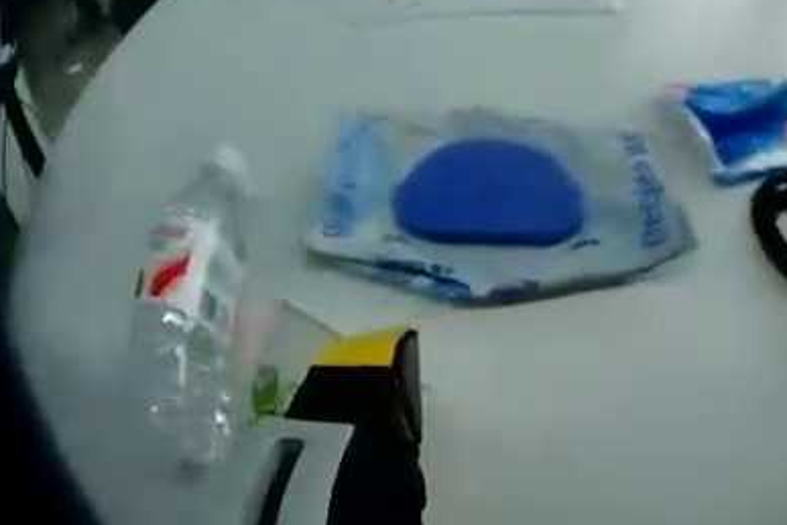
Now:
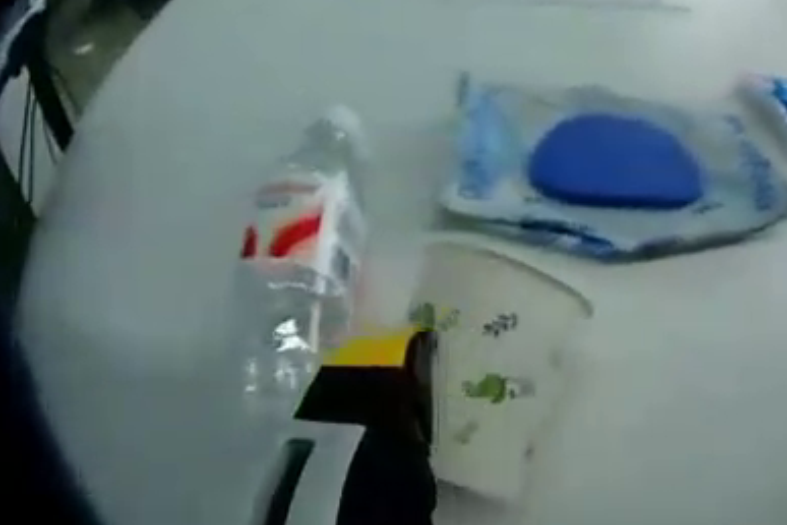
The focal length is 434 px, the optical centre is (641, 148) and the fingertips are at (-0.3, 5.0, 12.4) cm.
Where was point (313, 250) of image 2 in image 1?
[181, 292]
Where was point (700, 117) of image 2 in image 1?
[591, 136]
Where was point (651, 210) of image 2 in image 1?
[519, 247]
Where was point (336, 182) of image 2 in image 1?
[208, 224]
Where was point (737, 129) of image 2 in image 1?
[635, 149]
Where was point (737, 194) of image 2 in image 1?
[622, 227]
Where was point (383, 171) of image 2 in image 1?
[270, 208]
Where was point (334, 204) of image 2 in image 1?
[203, 247]
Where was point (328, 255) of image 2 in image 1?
[196, 297]
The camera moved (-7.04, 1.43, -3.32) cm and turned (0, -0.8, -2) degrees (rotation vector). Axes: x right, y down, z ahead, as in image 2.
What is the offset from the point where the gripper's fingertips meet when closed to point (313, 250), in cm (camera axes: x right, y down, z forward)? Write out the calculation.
Match in image 1: (181, 292)
Lens distortion: too large to triangulate
Depth ≈ 13.1 cm
Right of the camera ≈ -12.9 cm
Down from the camera ≈ 4.0 cm
From the fingertips = (right, down, depth) - fingertips = (-12.9, 4.0, 13.1) - (-0.3, 5.0, 12.4) = (-12.6, -1.0, 0.7) cm
Between the fingers? no
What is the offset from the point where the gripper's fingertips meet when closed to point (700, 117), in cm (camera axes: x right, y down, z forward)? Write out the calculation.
Match in image 1: (591, 136)
Lens distortion: small
Without the rotation = (591, 136) rotated by (0, 0.8, 2) degrees = (598, 134)
Disparity in x = 598 - 700 = -102 px
Pixels from centre = 598 - 641 = -43 px
Depth = (focal length · move right - pixels from centre · move ahead) / disparity = (434 · (-7.04) - (-43) · (-3.32)) / (-102) = (-3055.36 - 142.76) / (-102) = -3198.12 / (-102) = 31.4 cm
Right of the camera = (x - centre x) · depth / focal length = (700 - 641) · 31.4 / 434 = 4.3 cm
Down from the camera = (y - centre y) · depth / focal length = (117 - 148) · 31.4 / 434 = -2.2 cm
From the fingertips = (right, down, depth) - fingertips = (4.3, -2.2, 31.4) - (-0.3, 5.0, 12.4) = (4.6, -7.2, 19.0) cm
Between the fingers? no
